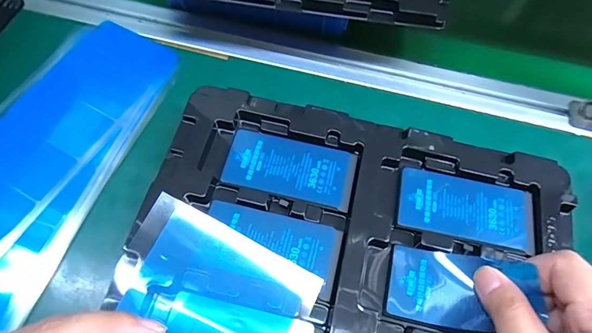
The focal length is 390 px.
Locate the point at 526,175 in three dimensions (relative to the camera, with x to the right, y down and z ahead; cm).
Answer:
(15.7, 0.6, 26.7)

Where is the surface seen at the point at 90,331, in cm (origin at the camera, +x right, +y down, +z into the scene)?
(-8.5, 6.8, 15.9)

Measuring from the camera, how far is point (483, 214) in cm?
25.9

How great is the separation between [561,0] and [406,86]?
445mm

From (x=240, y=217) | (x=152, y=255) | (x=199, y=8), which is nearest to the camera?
(x=152, y=255)

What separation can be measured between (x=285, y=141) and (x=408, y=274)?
12.0 centimetres

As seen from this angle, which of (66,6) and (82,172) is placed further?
(66,6)

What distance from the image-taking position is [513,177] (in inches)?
10.51

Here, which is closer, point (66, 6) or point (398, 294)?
point (398, 294)

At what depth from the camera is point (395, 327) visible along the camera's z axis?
22.9 cm

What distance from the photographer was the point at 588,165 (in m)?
0.345

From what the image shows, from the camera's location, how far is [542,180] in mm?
267

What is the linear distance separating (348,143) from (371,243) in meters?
0.072

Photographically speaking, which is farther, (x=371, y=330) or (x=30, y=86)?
(x=30, y=86)

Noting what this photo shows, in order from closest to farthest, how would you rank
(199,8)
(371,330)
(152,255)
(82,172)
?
(152,255)
(371,330)
(82,172)
(199,8)

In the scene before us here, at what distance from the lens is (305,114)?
28.3 cm

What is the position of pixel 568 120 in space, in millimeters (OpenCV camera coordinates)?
(248, -42, 358)

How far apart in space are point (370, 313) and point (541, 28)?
2.154 ft

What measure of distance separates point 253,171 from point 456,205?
0.138 m

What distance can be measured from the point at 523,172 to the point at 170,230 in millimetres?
232

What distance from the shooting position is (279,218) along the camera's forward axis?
0.253 meters

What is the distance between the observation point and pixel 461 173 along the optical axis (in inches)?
10.76

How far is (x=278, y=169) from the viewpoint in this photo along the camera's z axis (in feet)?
0.878
